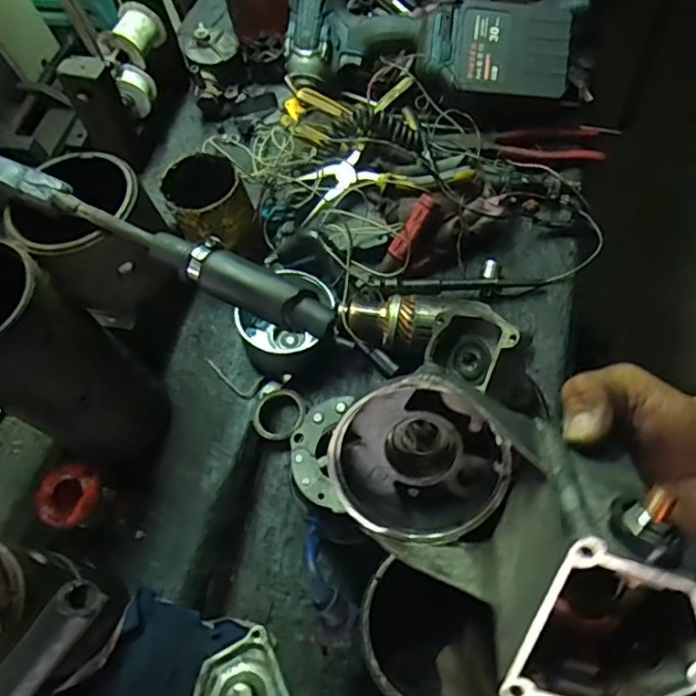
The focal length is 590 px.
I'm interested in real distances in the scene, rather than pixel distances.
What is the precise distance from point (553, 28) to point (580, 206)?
0.666 ft

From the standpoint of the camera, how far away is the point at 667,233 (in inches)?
67.41

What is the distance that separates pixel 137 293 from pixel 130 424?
5.22 inches

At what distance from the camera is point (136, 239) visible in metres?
0.39

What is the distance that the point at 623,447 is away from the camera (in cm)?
29.0

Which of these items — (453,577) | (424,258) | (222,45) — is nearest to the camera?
(453,577)

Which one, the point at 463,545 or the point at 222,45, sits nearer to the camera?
the point at 463,545

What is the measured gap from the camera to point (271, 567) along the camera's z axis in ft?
1.74

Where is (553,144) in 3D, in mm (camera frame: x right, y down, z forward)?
(248, -246, 677)

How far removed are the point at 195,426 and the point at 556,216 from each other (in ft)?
1.46

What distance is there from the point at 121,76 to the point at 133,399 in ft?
1.25

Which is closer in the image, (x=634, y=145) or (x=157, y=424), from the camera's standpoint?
(x=157, y=424)

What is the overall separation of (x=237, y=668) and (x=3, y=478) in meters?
0.27

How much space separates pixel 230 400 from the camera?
1.944 ft

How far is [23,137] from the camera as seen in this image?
3.045 feet

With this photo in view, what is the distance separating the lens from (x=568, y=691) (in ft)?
0.77

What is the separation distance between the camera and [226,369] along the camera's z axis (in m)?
0.61

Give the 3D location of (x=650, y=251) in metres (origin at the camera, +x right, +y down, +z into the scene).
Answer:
(0.935, -0.296, 1.722)

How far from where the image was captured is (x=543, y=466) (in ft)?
0.81

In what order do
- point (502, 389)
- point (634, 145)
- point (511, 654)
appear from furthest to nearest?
point (634, 145)
point (502, 389)
point (511, 654)

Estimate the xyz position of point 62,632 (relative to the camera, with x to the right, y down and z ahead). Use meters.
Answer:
(-0.105, 0.105, 0.242)

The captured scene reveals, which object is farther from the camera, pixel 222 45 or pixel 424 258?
pixel 222 45

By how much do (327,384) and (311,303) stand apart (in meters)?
0.25
